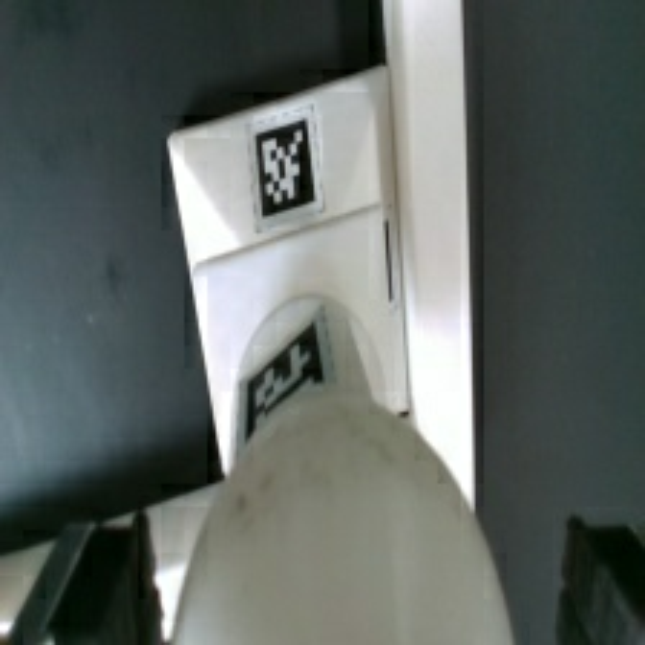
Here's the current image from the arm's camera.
The point at (447, 56) and the point at (626, 306): which one is nearer to the camera? Tell me briefly.

The nearer one is the point at (447, 56).

How far is the point at (263, 168) located from the point at (482, 179)? Round it. Tell me briefly.

Roughly 10 cm in a straight line.

Does the point at (154, 346) lie beyond 8.2 cm of the camera? (Y/N)

Y

